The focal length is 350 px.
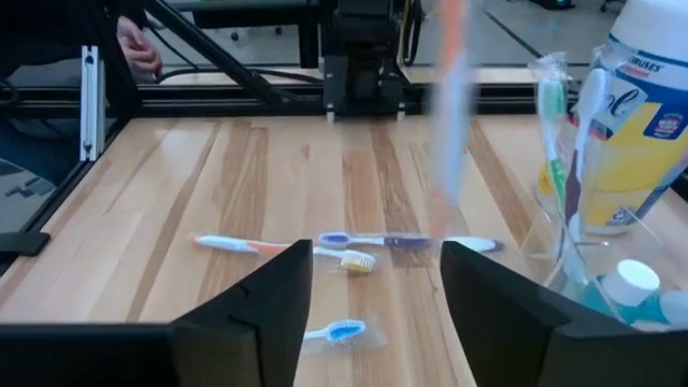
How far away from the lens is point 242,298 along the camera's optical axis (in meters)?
0.069

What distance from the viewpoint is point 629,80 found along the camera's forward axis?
281mm

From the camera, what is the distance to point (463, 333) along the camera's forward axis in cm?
8.9

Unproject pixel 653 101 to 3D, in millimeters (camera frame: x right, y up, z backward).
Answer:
(246, 74, -275)

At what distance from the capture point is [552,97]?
272 mm

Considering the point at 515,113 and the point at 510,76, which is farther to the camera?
the point at 510,76

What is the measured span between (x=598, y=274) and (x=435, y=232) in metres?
0.144

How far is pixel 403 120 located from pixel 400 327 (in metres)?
0.336

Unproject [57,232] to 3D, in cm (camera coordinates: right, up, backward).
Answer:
(-29.7, -4.0, -35.9)

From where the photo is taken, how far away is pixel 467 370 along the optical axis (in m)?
0.265

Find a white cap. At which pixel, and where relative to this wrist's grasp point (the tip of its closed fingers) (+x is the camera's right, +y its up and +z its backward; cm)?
(630, 282), offset (16.6, -3.5, -10.3)

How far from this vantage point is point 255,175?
0.434 m

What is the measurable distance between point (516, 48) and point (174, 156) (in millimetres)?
3508

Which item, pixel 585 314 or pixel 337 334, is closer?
pixel 585 314

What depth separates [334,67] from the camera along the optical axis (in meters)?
0.606

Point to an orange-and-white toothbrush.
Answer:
[449, 108]

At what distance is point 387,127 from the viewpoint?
1.717 ft

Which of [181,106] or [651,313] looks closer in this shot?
[651,313]

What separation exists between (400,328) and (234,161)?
29.4 cm
